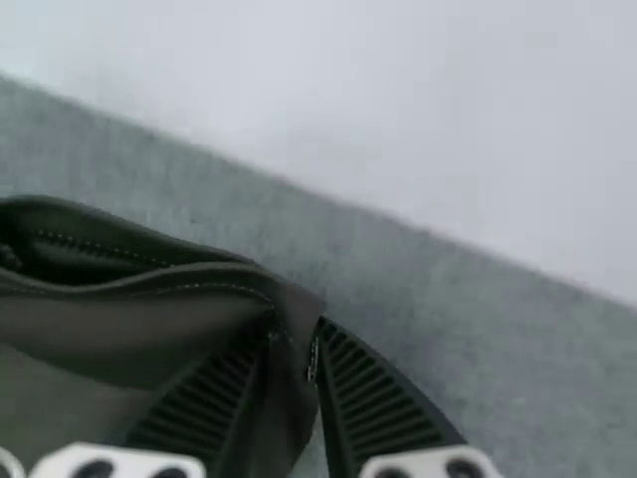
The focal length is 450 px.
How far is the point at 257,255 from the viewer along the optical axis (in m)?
0.365

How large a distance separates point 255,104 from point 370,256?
162 mm

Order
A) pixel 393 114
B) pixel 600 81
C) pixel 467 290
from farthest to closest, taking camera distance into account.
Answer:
pixel 467 290 > pixel 393 114 > pixel 600 81

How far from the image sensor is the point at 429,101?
33.3 cm

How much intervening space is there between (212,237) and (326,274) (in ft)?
0.322

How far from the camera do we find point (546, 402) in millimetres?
380

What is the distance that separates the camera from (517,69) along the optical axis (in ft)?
0.982

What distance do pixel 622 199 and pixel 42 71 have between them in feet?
1.614

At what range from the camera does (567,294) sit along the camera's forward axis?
1.480ft

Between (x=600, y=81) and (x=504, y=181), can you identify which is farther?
(x=504, y=181)

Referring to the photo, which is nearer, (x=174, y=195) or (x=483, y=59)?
(x=483, y=59)

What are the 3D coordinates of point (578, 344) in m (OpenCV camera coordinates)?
(0.235, 0.098, 0.423)

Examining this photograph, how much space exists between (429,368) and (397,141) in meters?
0.186

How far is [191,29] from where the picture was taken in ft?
1.037

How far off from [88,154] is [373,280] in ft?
0.843

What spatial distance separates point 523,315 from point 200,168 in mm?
322

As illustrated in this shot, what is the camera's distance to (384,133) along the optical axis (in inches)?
14.35

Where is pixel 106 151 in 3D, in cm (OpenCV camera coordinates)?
(-18.3, -7.2, 37.2)

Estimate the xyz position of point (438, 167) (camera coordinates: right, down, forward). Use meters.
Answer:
(0.094, -0.061, 0.383)

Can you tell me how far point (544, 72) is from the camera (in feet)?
0.971

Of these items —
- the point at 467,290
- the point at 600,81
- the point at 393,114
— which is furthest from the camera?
the point at 467,290

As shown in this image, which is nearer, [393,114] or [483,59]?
[483,59]

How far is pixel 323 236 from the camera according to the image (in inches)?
15.55
